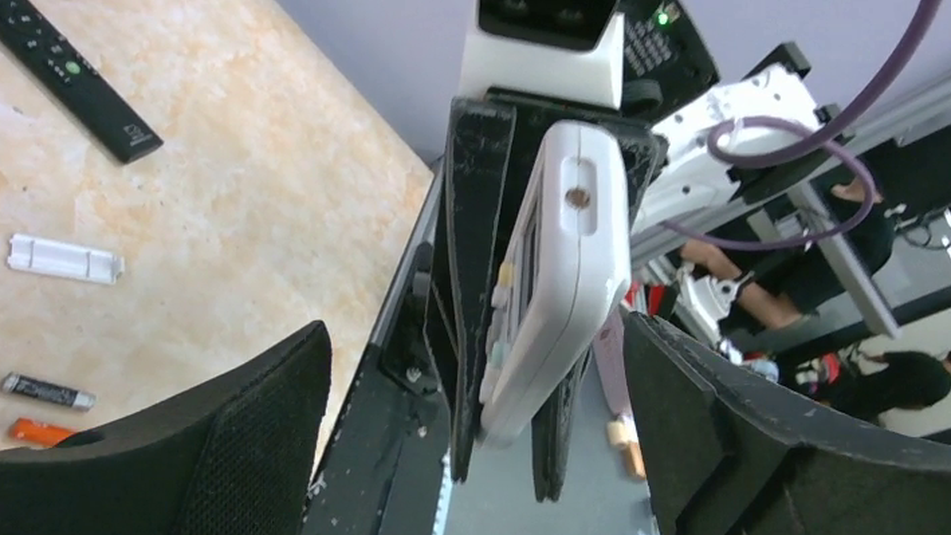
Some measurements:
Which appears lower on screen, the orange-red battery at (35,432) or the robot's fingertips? The orange-red battery at (35,432).
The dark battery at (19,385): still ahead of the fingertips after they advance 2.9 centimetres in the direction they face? Yes.
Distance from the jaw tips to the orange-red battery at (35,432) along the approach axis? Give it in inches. 1.5 inches.
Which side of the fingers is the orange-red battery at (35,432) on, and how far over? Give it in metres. 0.230 metres to the left.
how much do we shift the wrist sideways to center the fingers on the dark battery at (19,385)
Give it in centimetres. 24.2 centimetres to the left.
